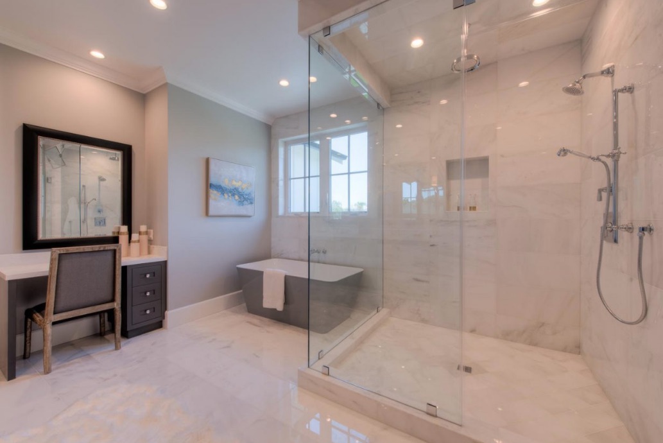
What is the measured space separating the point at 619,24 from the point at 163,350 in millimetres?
3952

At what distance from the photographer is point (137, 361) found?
7.06 feet

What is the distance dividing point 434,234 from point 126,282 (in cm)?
294

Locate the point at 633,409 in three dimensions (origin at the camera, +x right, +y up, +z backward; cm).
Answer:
(157, -97, -140)

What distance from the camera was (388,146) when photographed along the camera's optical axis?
9.41 ft

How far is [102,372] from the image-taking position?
2.00m

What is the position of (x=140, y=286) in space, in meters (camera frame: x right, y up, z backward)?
(-1.85, -0.62, -2.61)

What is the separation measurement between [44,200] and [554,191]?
4.39m

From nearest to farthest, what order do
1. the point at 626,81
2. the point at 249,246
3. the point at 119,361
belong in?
the point at 626,81 < the point at 119,361 < the point at 249,246

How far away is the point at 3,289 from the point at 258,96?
9.35 ft

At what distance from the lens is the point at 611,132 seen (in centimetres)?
169

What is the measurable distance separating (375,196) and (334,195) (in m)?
0.45

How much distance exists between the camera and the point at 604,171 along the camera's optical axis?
1.79 m

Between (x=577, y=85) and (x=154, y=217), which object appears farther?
(x=154, y=217)

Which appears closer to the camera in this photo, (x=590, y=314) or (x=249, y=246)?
(x=590, y=314)

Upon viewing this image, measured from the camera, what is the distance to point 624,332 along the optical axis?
1517 mm

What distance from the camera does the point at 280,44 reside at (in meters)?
2.34

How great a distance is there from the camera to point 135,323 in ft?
8.43

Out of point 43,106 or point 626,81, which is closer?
point 626,81

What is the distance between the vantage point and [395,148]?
9.32 feet

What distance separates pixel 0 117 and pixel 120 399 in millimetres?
2398

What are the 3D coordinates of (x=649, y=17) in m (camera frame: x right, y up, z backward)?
(1.51, 0.97, -1.28)

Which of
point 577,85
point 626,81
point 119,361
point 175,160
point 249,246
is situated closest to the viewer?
point 626,81
